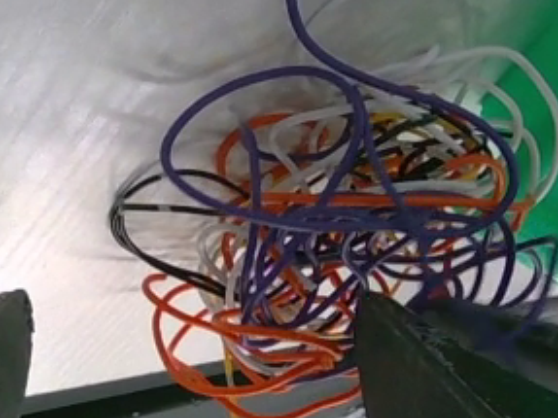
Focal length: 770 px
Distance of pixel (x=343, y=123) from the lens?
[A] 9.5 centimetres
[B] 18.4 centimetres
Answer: B
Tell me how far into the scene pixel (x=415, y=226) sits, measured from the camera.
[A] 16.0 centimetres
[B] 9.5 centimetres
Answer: A
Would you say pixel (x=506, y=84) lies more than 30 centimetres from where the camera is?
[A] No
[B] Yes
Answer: A
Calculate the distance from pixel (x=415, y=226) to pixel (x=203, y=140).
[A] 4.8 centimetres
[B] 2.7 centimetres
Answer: A
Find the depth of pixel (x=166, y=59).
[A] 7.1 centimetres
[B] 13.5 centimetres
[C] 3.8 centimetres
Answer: B
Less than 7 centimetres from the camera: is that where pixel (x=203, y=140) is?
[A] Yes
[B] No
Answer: B
